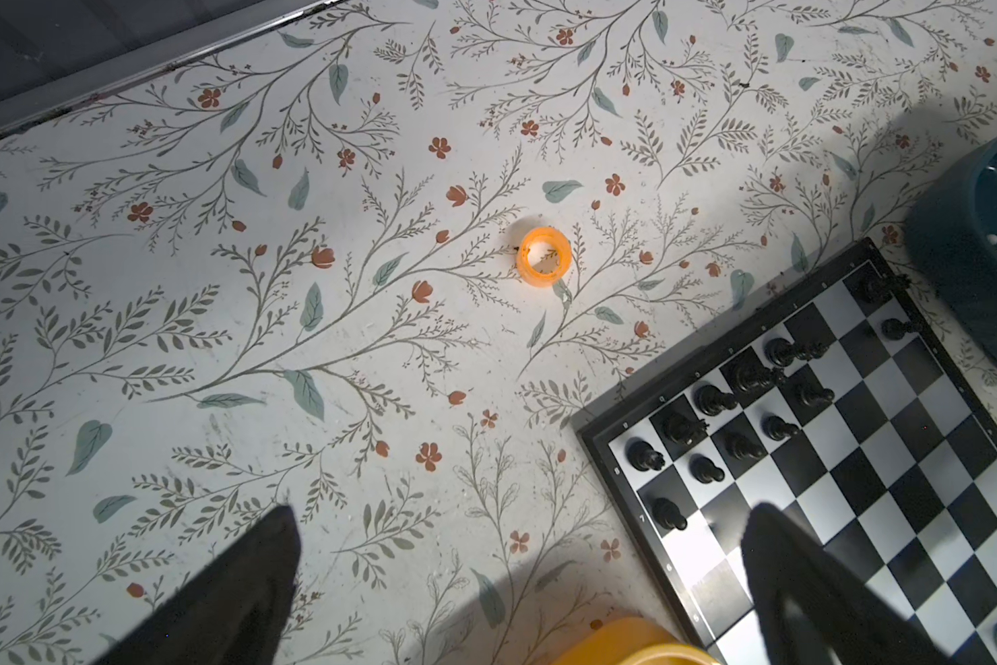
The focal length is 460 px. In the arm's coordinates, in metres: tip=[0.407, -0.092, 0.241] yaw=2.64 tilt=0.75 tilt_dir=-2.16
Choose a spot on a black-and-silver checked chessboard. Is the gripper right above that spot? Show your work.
Black-and-silver checked chessboard: at (899, 477)
Going straight down, the gripper lands at: (488, 449)
Gap right in the image ~ 0.293 m
Gap up in the image ~ -0.021 m
Image right, in the arm's axes = (cos(yaw), sin(yaw)) = (cos(2.64), sin(2.64)) = (-0.877, 0.481)
Image up, in the arm's axes = (-sin(yaw), cos(yaw)) = (-0.481, -0.877)
Move = gap right * image right + gap up * image up = 0.293 * (-0.877, 0.481) + (-0.021) * (-0.481, -0.877) = (-0.247, 0.159) m
Goal = tip + move = (0.407, -0.092) + (-0.247, 0.159) = (0.160, 0.067) m
Length of the move = sqrt((-0.247)**2 + 0.159**2) = 0.294 m
Lined up (within 0.02 m)? 0.294 >= 0.02, so no
